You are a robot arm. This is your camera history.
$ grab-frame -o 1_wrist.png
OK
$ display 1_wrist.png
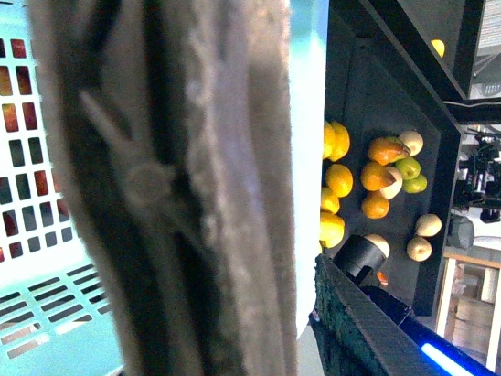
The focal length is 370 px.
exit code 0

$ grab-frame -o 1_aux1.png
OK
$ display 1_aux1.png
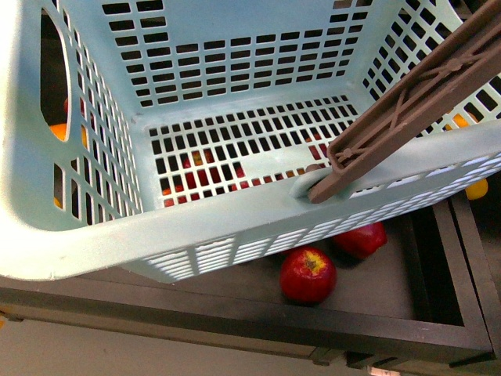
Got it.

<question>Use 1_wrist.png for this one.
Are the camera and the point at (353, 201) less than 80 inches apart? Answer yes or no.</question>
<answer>Yes</answer>
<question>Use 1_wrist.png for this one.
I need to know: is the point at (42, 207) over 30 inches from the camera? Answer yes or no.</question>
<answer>No</answer>
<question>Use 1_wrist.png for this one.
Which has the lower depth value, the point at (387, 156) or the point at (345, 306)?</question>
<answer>In the depth comparison of the point at (387, 156) and the point at (345, 306), the closer one is the point at (345, 306).</answer>
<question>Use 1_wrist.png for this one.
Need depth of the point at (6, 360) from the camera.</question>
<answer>The photo places the point at (6, 360) at a depth of 8.7 inches.</answer>
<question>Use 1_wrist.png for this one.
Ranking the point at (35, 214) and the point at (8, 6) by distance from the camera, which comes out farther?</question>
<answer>Comparing the point at (8, 6) and the point at (35, 214), the more distant object is the point at (35, 214).</answer>
